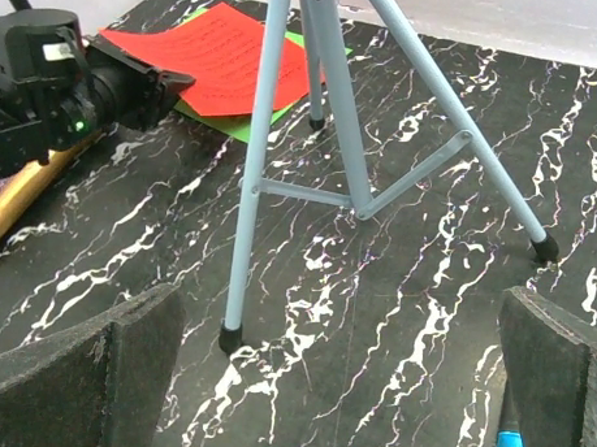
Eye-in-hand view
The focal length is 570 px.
1. From this vantage point, how far off is the spot at (471, 40) (cm)? No need to be exact.
72
2. i need the depth for the spot at (371, 70)
Report lengths in cm. No need to be exact.
72
3. how far away is the spot at (48, 293) from the camera in this shot
Report lengths in cm. No need to be exact.
59
4. What's the camera depth reading for the spot at (195, 416) (cm)? No need to be exact.
47
5. Could you estimate how far the spot at (238, 157) is from the camera (cm)? No need to be exact.
66
